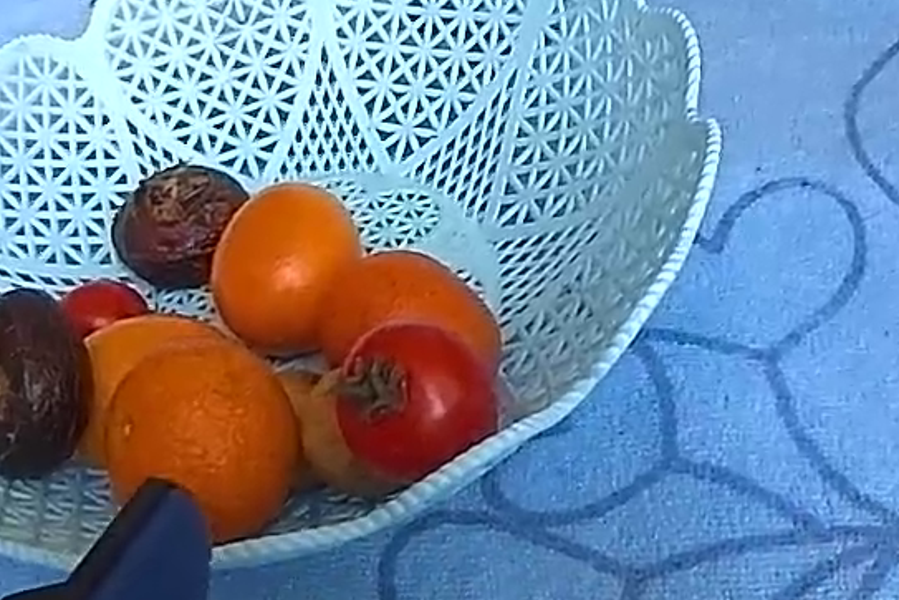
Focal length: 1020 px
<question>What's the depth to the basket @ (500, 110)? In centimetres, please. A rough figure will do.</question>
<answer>Maybe 29 centimetres.</answer>
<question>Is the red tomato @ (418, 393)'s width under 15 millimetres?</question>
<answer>no</answer>
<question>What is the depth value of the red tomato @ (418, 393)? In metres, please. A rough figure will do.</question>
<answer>Approximately 0.16 metres.</answer>
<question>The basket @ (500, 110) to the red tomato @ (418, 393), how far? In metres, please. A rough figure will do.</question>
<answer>I get 0.14 metres.</answer>
